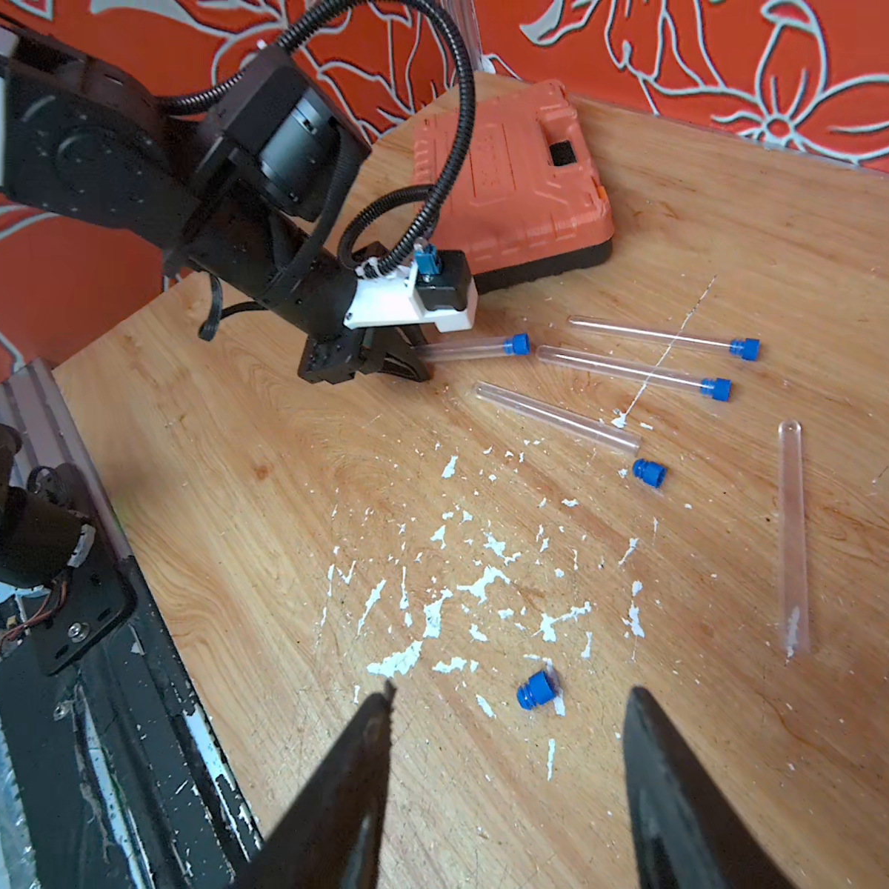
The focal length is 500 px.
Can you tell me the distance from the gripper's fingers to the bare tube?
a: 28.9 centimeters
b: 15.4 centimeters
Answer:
a
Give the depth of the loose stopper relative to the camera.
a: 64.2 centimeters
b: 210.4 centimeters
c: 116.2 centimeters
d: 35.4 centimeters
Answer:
d
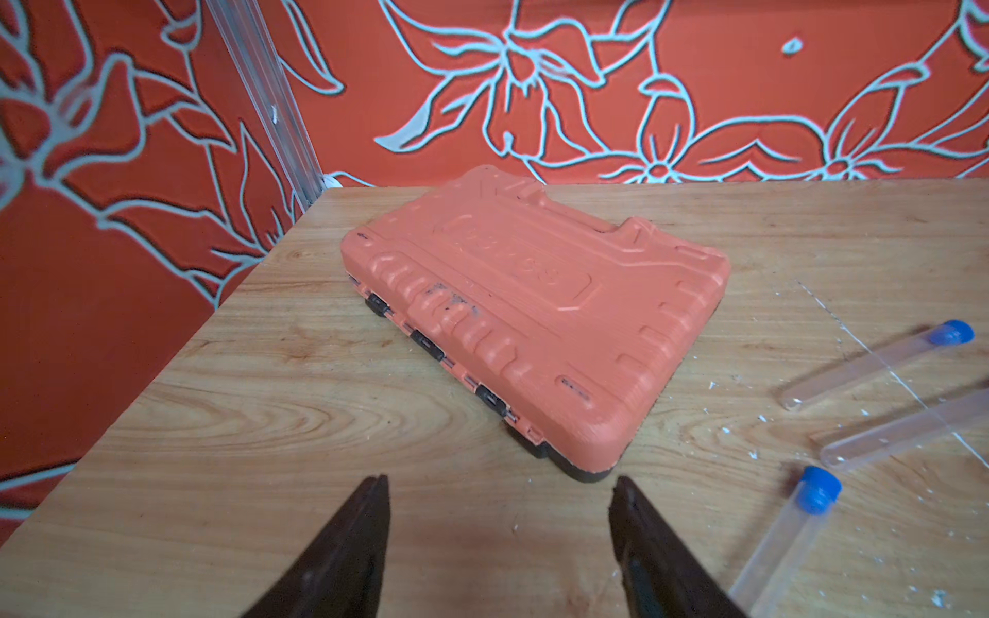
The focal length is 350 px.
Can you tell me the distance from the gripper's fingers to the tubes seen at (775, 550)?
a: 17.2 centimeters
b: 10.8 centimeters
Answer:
a
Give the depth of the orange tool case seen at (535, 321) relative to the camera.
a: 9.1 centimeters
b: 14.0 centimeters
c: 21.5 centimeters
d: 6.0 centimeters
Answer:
c
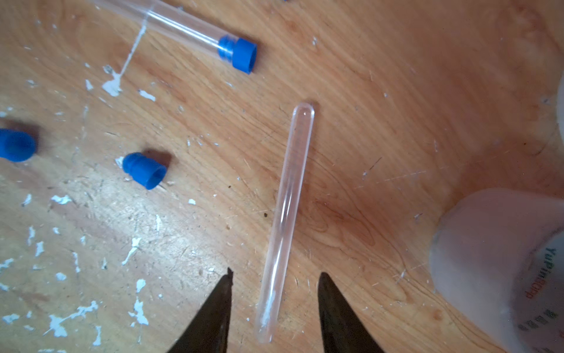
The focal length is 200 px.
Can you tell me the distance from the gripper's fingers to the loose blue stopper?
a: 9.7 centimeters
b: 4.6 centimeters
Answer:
a
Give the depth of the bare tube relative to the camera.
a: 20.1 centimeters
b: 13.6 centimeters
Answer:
b
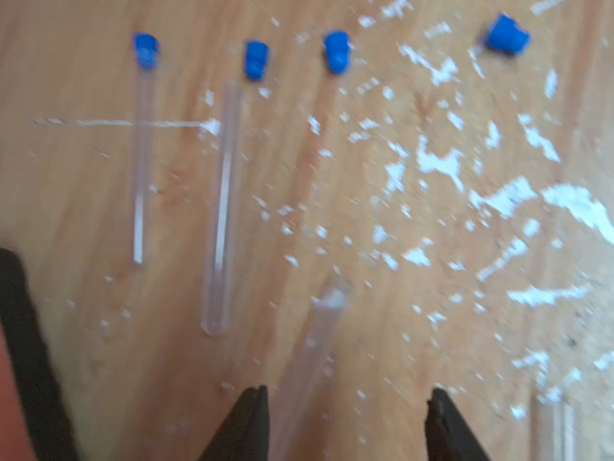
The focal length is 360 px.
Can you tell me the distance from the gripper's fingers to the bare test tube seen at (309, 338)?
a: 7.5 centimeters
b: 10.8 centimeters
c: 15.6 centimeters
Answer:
b
